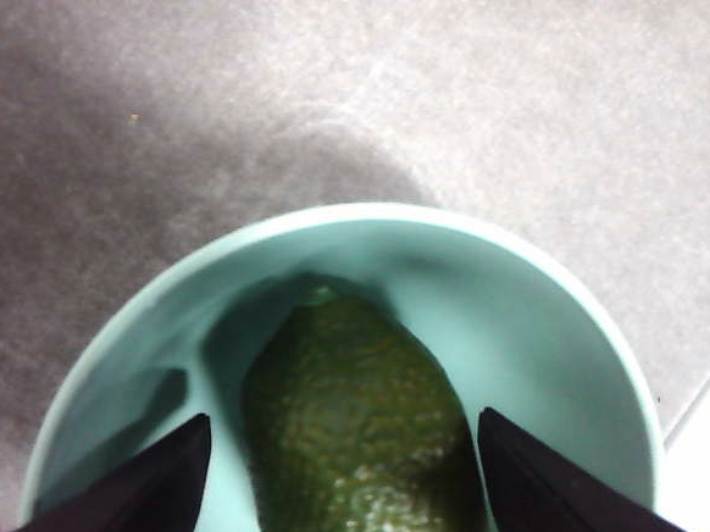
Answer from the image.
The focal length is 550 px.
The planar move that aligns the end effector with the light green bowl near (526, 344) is 4 cm right and 1 cm up.
